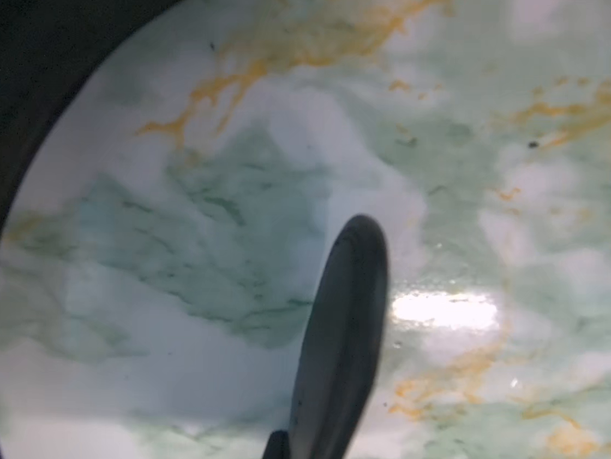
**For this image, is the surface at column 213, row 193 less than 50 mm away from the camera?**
No.

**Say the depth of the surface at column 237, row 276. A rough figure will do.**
Close to 83 mm.

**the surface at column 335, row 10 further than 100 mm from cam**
No.

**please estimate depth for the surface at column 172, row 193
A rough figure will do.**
Roughly 76 mm.

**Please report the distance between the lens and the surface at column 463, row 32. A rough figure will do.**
Looks like 70 mm.

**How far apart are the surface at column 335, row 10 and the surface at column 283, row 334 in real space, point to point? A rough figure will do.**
Around 64 mm, point to point.

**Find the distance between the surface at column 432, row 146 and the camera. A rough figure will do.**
I'd estimate 76 mm.

